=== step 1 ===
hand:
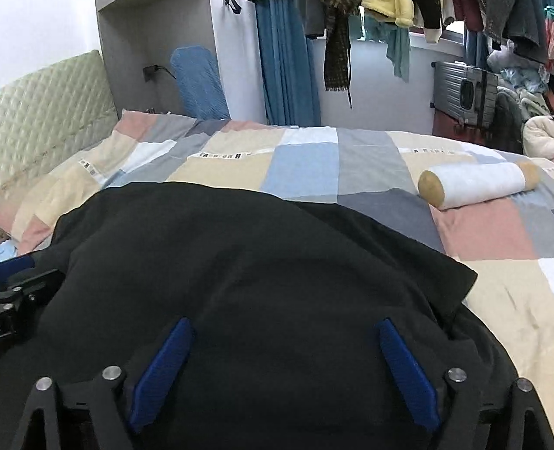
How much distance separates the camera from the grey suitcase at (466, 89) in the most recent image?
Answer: I'd estimate 47.9 inches.
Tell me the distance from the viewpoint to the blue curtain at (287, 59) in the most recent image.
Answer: Close to 70.4 inches.
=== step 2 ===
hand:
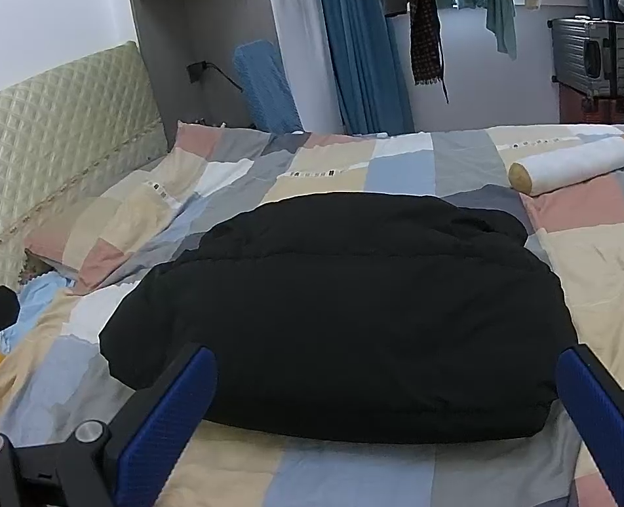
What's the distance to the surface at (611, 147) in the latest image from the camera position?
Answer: It's roughly 26.3 inches from the lens.
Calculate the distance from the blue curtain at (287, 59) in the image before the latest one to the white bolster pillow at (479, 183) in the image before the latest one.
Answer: Estimated: 72.9 inches.
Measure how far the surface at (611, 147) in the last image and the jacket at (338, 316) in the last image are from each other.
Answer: It comes to 29.0 inches.
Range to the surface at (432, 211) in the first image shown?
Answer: The camera is 15.9 inches from the surface at (432, 211) in the first image shown.
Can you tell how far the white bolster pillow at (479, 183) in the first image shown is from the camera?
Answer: Maybe 15.9 inches.
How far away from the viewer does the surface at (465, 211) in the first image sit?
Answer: I'd say 15.9 inches.
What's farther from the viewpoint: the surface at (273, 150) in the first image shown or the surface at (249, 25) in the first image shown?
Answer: The surface at (249, 25) in the first image shown.
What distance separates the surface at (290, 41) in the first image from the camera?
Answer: Its depth is about 66.9 inches.
